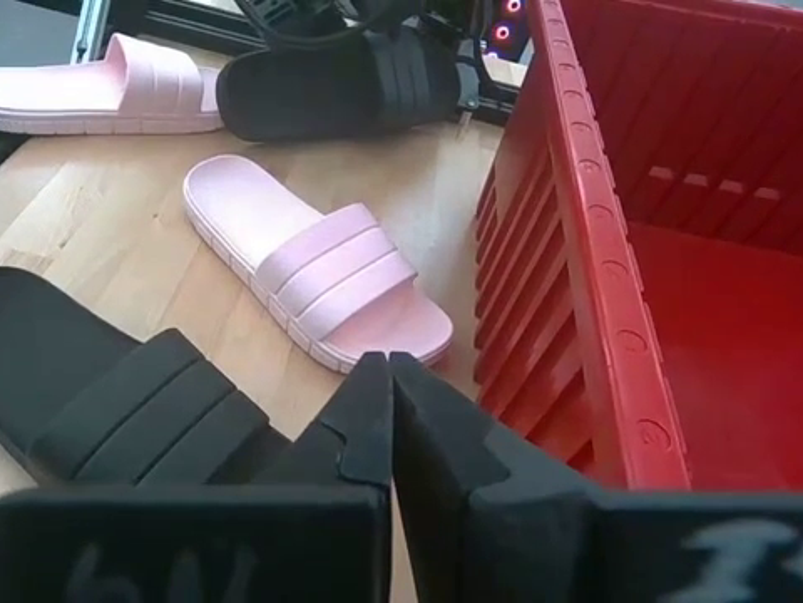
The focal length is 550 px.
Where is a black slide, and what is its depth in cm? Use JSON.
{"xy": [373, 86], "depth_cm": 53.2}
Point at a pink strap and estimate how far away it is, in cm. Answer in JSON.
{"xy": [161, 76], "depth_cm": 50.0}
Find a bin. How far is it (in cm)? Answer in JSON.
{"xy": [671, 211], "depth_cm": 52.5}
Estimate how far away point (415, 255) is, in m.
0.476
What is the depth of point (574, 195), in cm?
21.7
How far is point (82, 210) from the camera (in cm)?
44.1
